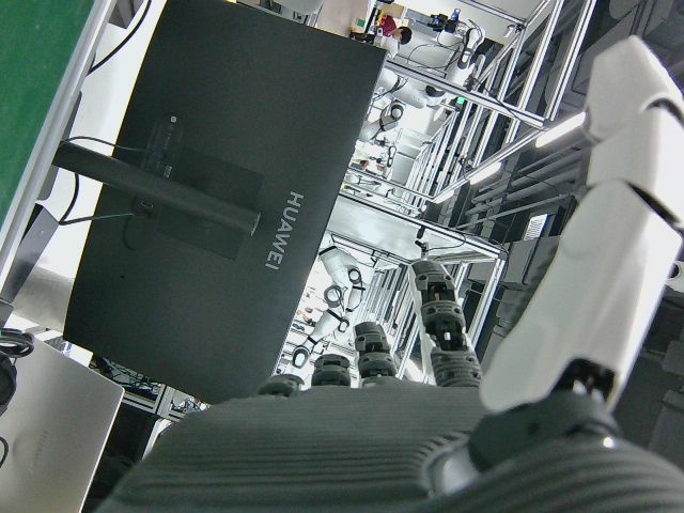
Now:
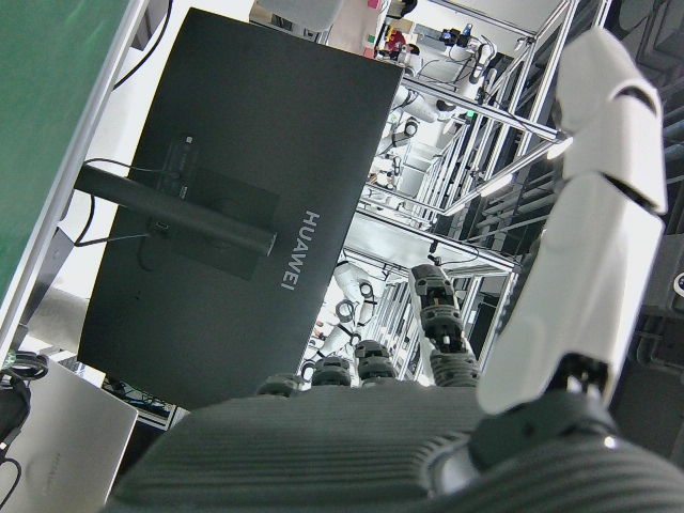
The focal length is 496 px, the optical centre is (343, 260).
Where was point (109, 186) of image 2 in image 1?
[92, 164]
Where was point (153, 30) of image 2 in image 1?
[136, 8]
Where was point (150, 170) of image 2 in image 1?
[134, 149]
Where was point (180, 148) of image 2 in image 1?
[164, 127]
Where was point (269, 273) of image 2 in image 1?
[254, 252]
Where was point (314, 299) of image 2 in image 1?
[298, 280]
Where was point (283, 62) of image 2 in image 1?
[268, 43]
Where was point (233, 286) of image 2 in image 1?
[217, 266]
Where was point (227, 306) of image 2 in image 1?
[211, 285]
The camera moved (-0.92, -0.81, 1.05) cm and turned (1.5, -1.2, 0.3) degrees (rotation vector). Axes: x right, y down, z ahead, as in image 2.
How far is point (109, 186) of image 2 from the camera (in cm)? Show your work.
Match in image 1: (92, 164)
Lens distortion: small
With the camera's turn undone = (92, 164) rotated by (-1.5, 1.2, -0.3) degrees = (106, 180)
Shift in y = 180 − 186 = -6 px, too small to triangulate
Estimated depth ≈ 57.8 cm
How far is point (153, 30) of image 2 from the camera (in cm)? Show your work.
Match in image 1: (136, 8)
Lens distortion: small
With the camera's turn undone = (136, 8) rotated by (-1.5, 1.2, -0.3) degrees = (149, 27)
Shift in x = 149 − 153 = -4 px, too small to triangulate
Estimated depth ≈ 68.3 cm
